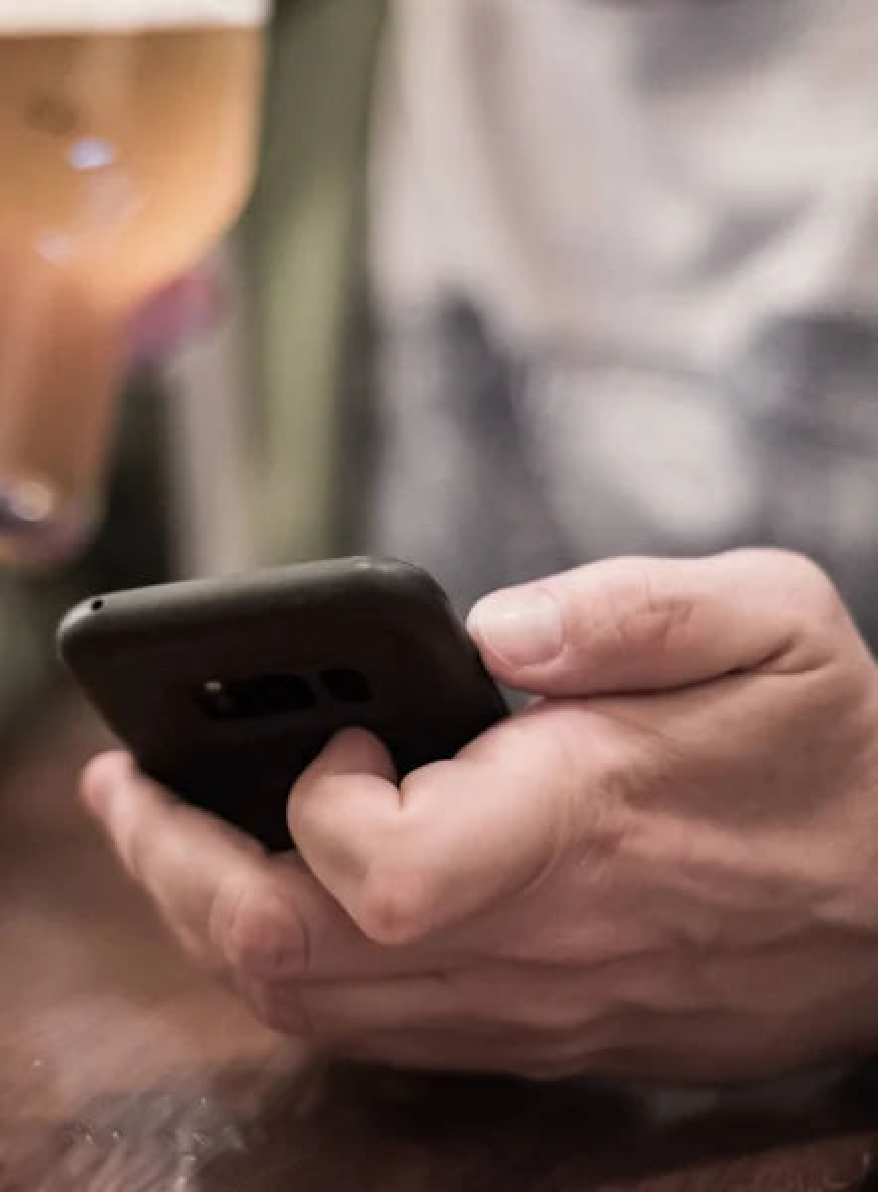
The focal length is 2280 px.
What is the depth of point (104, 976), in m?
0.48
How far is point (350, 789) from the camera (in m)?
0.39
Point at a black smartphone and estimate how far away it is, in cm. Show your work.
Position in the image: (277, 678)
Edge pixels: (82, 686), (483, 670)
Size in pixels = √((483 - 82)² + (686 - 670)²) = 401 px
True size ≈ 7.0 cm
Depth = focal length × true size / size in pixels = 2280 × 7.0 / 401 = 39.8 cm
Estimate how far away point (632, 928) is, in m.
0.41
